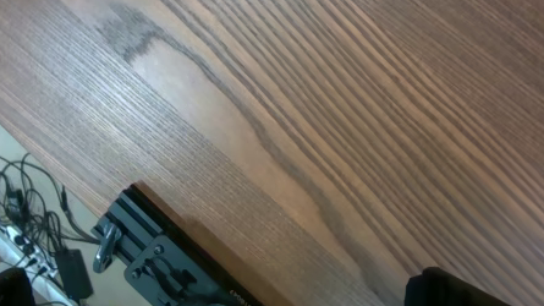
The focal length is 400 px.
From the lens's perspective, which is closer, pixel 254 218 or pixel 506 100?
pixel 506 100

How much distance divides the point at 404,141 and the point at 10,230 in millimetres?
1725

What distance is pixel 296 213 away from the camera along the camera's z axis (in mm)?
327

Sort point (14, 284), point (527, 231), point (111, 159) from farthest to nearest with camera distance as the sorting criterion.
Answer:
point (111, 159) > point (527, 231) > point (14, 284)

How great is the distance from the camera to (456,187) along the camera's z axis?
29.8cm

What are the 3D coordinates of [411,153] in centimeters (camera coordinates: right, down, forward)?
(9.9, 0.0, 29.8)

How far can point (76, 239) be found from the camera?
57.98 inches

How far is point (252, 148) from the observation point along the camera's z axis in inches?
12.56

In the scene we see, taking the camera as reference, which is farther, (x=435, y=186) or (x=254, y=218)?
(x=254, y=218)

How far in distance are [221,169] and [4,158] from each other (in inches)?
58.72

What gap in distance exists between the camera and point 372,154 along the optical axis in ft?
0.99

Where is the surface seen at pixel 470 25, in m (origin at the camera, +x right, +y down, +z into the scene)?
(0.127, -0.083, 0.269)

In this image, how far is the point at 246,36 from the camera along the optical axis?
296mm

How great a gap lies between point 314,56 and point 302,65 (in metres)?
0.01

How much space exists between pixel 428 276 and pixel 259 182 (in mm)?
235

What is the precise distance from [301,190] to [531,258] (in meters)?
0.17

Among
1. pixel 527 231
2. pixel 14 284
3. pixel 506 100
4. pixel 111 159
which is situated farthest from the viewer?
pixel 111 159

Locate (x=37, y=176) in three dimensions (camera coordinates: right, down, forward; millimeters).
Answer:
(-900, 92, 1431)

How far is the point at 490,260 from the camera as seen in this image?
0.31 m

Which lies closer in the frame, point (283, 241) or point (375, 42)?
point (375, 42)

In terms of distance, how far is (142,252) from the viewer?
1.116ft

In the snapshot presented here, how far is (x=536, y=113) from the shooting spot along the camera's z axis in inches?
10.90
